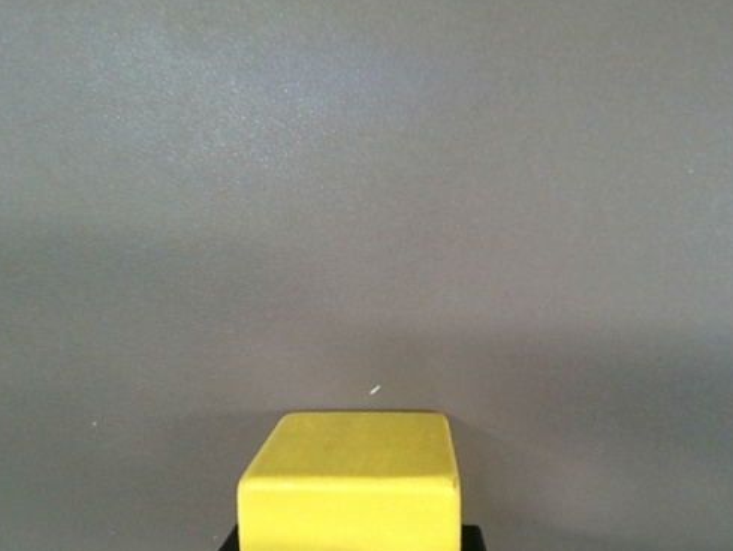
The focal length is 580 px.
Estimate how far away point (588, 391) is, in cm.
16.8
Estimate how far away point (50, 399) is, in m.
0.182
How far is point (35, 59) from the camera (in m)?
0.161
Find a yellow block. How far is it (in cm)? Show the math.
Location: (350, 524)
Opposite edges: (238, 542), (461, 542)
Size in pixels = 461 - 238 = 223 px
Physical size ~ 4.9 cm
Distance from the camera = focal length * physical size / size in pixels = 580 * 4.9 / 223 = 12.7 cm
